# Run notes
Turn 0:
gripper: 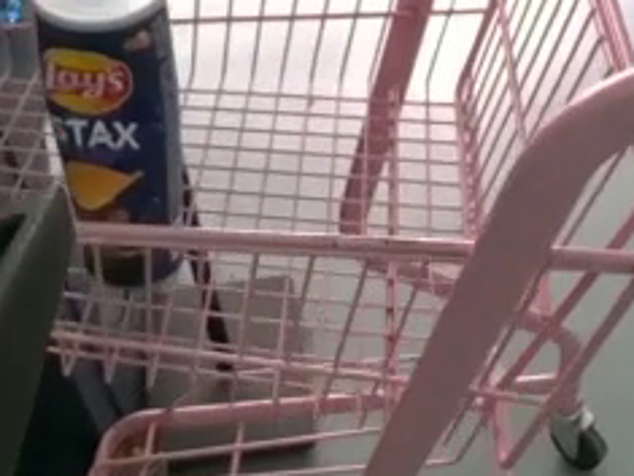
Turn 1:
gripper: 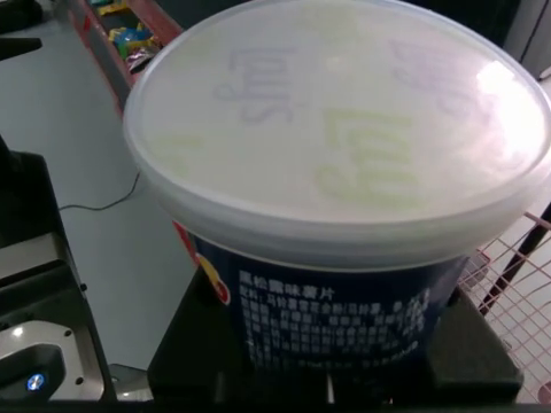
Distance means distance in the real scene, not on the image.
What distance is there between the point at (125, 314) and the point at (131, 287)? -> 10.1 centimetres
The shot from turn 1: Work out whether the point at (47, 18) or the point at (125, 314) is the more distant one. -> the point at (47, 18)
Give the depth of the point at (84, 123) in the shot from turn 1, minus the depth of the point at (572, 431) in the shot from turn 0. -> 86.7 centimetres
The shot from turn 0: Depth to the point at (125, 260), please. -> 52.1 centimetres
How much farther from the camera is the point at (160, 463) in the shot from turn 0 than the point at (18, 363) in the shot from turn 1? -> 64.7 centimetres
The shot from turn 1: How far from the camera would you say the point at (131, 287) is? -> 131.4 centimetres
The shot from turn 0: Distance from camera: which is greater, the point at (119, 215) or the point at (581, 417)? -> the point at (581, 417)
